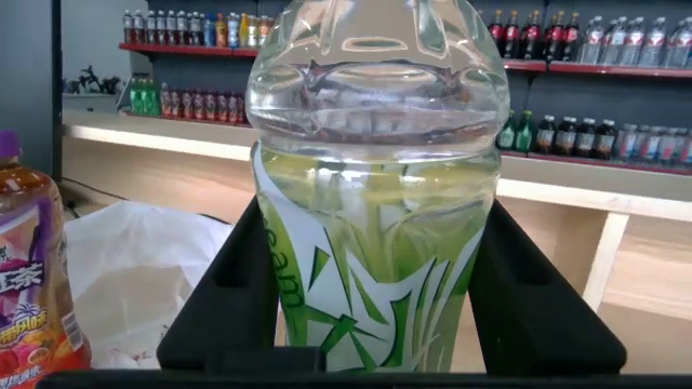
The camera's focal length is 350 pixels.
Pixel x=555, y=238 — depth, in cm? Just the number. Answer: 49.0
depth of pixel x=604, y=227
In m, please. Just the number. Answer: 0.392
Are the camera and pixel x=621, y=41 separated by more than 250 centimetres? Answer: Nope.
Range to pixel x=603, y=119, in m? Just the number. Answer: 1.812
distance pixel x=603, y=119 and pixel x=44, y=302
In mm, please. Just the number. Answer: 2237
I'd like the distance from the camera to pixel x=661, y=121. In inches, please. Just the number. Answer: 68.6
